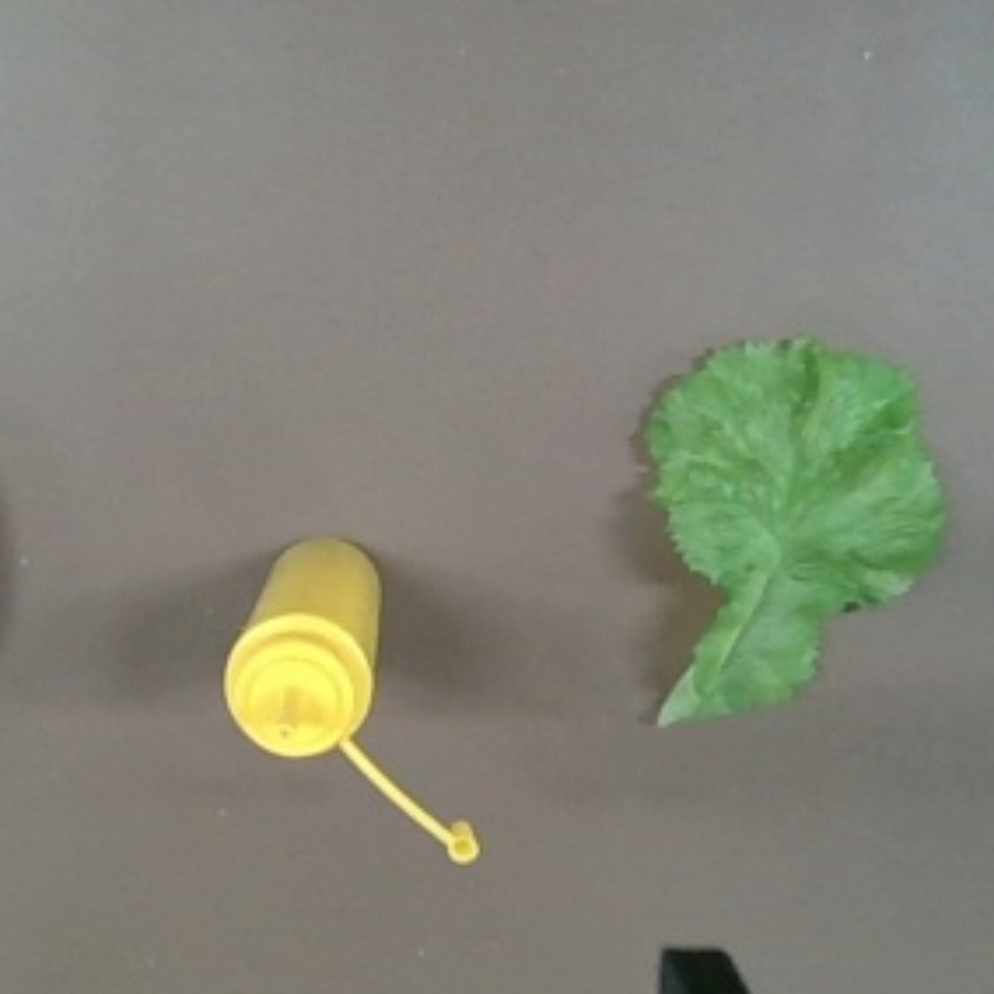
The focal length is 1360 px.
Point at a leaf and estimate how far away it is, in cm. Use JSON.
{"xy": [799, 495], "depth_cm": 54.8}
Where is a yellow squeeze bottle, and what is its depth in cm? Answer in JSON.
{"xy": [302, 663], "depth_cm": 42.5}
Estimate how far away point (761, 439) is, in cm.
54.8
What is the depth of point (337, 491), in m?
0.567
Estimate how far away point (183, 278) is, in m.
0.554
